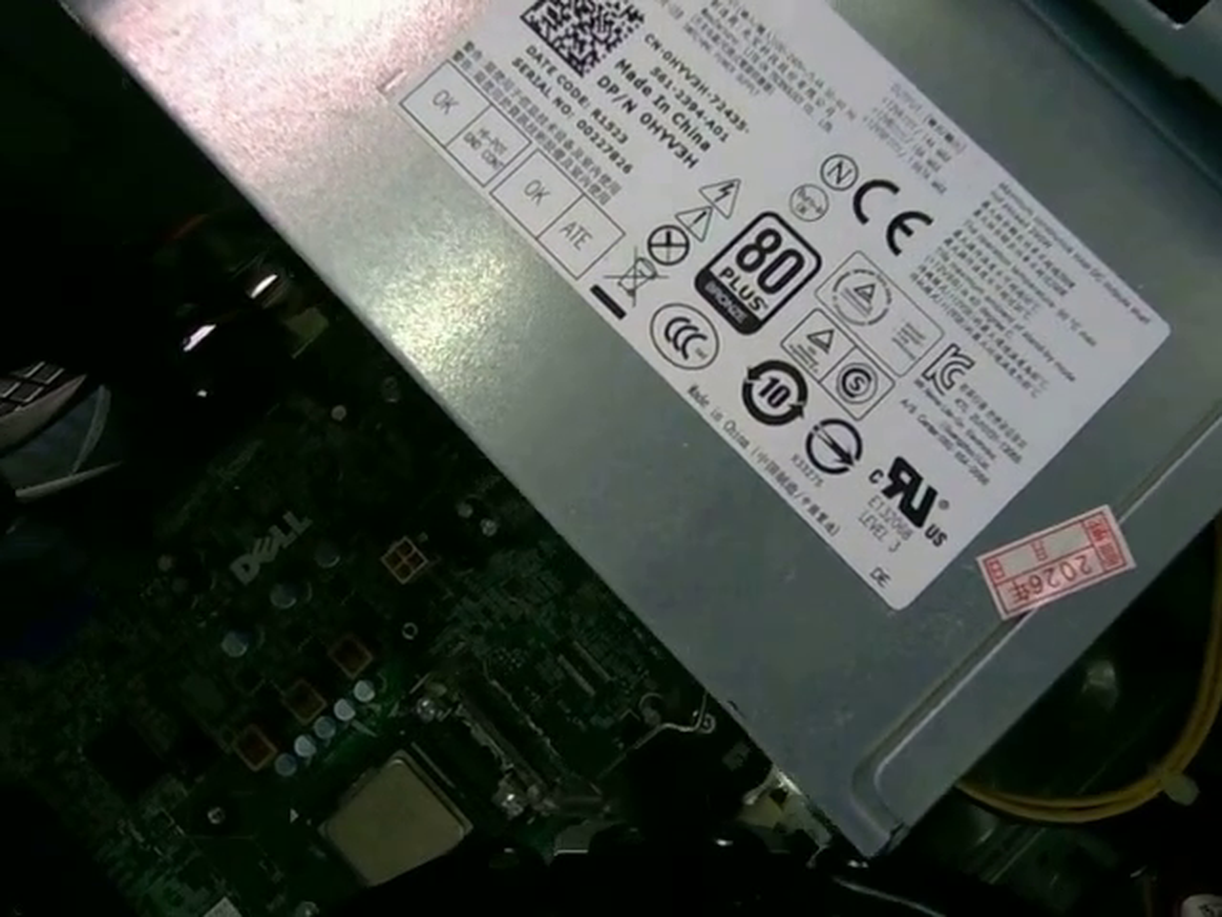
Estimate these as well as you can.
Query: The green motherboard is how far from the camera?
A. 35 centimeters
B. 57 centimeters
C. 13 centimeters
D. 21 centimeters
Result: D.
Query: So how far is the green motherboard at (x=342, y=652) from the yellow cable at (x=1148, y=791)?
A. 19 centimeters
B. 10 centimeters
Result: A.
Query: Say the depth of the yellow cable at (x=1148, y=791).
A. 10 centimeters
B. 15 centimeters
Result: B.
